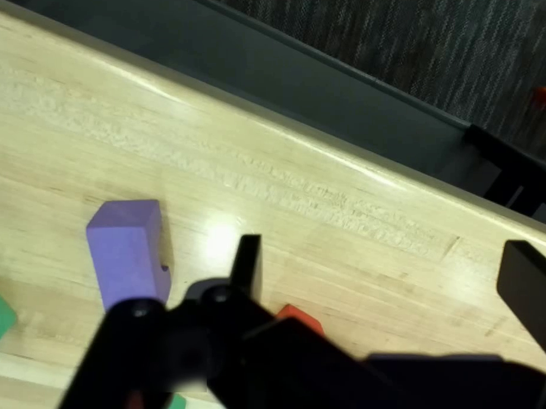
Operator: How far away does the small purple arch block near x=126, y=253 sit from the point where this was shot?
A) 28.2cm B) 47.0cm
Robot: A)
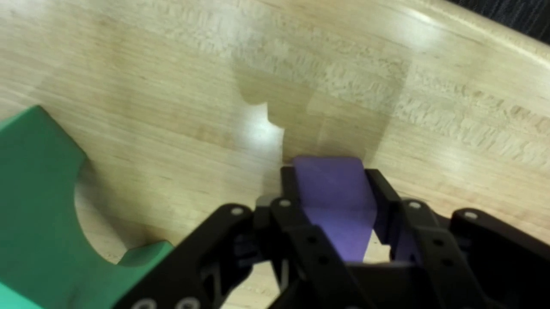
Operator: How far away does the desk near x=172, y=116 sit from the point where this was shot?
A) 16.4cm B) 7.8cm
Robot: A)
